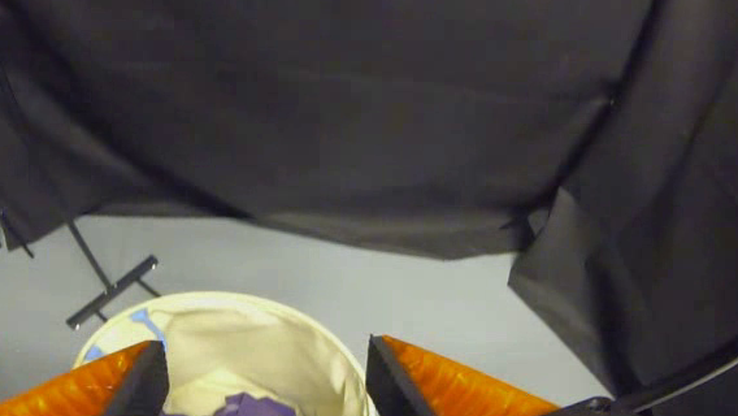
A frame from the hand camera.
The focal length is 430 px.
the surface at (324, 130) depth - 85.5 centimeters
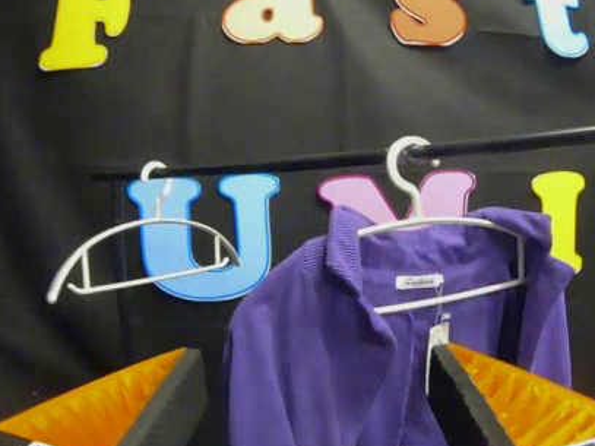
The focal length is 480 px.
the surface at (399, 285) depth - 49.7 centimeters
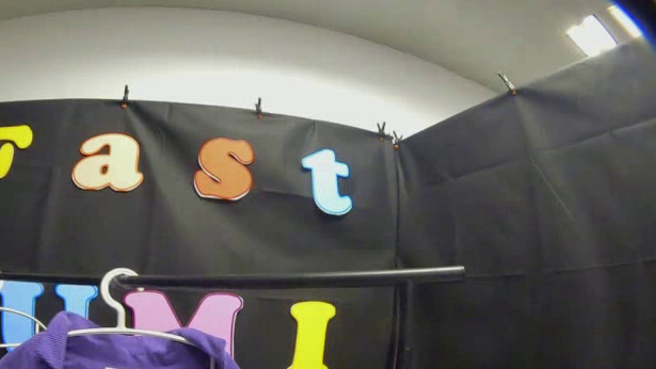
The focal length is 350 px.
the surface at (131, 223) depth - 86.6 centimeters
